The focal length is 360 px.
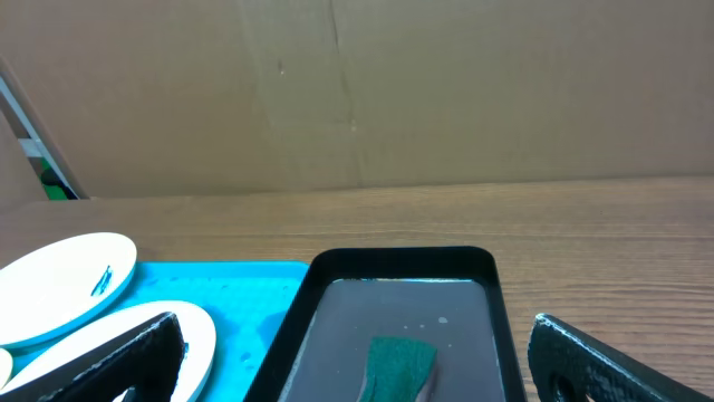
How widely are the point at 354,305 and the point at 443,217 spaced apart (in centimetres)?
21.3

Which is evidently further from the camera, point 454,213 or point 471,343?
point 454,213

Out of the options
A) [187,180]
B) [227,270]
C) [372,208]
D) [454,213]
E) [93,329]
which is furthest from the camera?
[187,180]

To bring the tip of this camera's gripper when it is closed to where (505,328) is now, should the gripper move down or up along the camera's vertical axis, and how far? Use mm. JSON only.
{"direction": "down", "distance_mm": 67}

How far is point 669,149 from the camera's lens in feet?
1.699

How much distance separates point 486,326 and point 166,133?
67.1 centimetres

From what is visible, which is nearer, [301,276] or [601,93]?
[301,276]

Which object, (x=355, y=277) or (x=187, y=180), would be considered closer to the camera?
(x=355, y=277)

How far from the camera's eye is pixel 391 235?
0.500 metres

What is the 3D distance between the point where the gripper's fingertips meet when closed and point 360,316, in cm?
27.6

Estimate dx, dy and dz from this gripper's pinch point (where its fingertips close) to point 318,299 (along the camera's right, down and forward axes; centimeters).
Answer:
(-3.7, 7.2, 29.1)

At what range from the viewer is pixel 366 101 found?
1.912 ft

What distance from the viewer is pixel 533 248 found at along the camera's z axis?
425 mm

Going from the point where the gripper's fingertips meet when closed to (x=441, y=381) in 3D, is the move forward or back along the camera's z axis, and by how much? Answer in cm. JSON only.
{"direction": "forward", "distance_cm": 18.7}

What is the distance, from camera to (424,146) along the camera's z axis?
598 millimetres

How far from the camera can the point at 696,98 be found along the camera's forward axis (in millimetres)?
482

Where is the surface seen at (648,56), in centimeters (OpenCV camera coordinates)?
(38.8, -18.8, 47.1)

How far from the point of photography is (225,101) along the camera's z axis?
0.642m

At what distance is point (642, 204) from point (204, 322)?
1.826 ft

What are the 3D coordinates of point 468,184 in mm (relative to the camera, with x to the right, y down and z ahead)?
(193, -25, 611)

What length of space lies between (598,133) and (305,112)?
45.5 cm

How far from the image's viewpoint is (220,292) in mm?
434

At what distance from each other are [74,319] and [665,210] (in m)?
0.718

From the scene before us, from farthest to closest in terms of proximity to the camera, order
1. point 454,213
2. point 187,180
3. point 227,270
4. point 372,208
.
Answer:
point 187,180
point 372,208
point 454,213
point 227,270

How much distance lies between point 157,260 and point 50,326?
5.99 inches

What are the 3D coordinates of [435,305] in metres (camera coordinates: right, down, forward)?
(0.081, 0.105, 0.359)

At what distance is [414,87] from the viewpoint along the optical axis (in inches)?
21.86
